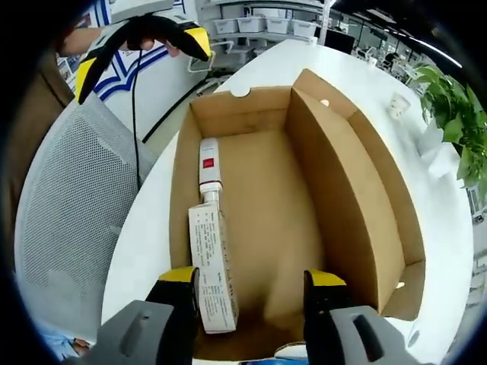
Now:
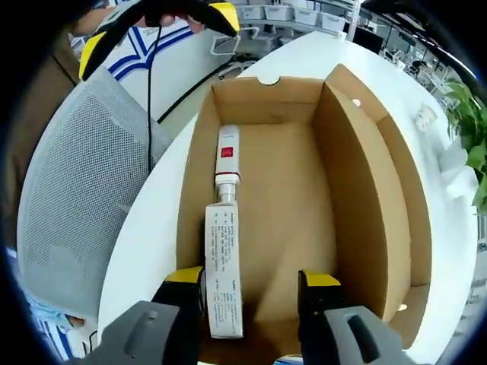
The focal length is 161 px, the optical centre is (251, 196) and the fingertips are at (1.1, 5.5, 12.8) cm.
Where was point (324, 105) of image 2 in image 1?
[294, 109]
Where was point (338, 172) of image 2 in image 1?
[315, 172]
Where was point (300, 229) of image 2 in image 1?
[286, 231]
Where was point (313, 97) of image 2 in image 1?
[283, 103]
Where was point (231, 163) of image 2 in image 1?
[213, 173]
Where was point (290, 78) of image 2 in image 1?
[260, 88]
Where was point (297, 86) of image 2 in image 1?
[267, 94]
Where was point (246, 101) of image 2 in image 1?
[221, 114]
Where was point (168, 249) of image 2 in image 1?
[162, 259]
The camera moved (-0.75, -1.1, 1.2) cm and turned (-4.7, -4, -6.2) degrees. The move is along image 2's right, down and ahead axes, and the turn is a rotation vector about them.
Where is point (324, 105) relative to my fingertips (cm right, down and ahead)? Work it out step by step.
Match in image 1: (294, 109)
Lens distortion: too large to triangulate
Estimated depth ≈ 17.6 cm
Right of the camera ≈ 9.8 cm
Down from the camera ≈ -12.3 cm
From the fingertips = (right, down, depth) - fingertips = (9.8, -12.3, 17.6) - (1.1, 5.5, 12.8) = (8.7, -17.8, 4.8) cm
Between the fingers? no
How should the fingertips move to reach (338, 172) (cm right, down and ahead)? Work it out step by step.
Match in image 1: (315, 172)
Lens distortion: too large to triangulate
Estimated depth ≈ 16.8 cm
Right of the camera ≈ 10.2 cm
Down from the camera ≈ -2.8 cm
From the fingertips = (right, down, depth) - fingertips = (10.2, -2.8, 16.8) - (1.1, 5.5, 12.8) = (9.1, -8.3, 4.0) cm
Between the fingers? no
